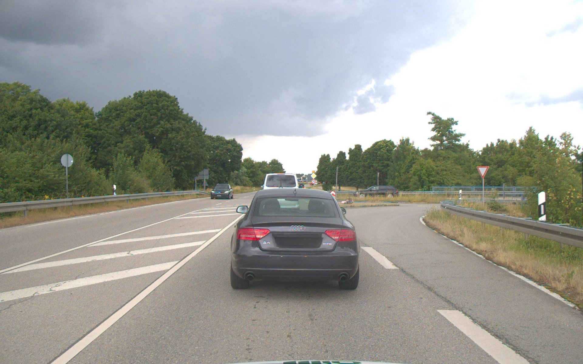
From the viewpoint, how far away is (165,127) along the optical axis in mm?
55925

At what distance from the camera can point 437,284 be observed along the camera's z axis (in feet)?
24.4

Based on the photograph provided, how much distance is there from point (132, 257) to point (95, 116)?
2232 inches

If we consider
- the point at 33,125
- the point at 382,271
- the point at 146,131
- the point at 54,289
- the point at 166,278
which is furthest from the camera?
the point at 146,131

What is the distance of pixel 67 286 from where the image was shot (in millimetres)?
7063

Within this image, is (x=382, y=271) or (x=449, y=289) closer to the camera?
(x=449, y=289)

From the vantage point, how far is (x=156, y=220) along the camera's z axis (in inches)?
764

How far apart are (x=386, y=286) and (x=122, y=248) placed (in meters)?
6.70

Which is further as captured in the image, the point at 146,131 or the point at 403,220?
the point at 146,131

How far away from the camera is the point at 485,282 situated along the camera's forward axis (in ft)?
24.7

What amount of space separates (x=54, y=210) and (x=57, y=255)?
46.2 feet

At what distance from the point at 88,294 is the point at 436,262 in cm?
622

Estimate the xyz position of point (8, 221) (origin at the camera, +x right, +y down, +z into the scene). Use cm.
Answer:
(-1008, 141, 1716)

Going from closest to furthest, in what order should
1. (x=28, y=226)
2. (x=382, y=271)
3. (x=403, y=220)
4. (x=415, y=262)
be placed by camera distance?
(x=382, y=271), (x=415, y=262), (x=28, y=226), (x=403, y=220)

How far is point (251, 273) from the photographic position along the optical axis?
6.01 metres

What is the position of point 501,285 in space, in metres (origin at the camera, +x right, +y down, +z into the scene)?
(3.08, 1.52, 7.35)

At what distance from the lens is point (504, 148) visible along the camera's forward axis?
78.7m

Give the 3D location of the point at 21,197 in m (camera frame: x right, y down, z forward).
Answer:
(-11.77, 0.75, 20.97)

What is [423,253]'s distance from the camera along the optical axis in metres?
10.7

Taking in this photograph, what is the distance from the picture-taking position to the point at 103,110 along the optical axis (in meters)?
62.1

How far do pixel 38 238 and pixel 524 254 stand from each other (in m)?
11.9

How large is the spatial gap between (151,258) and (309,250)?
4.95 meters

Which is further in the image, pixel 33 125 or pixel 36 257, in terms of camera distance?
pixel 33 125
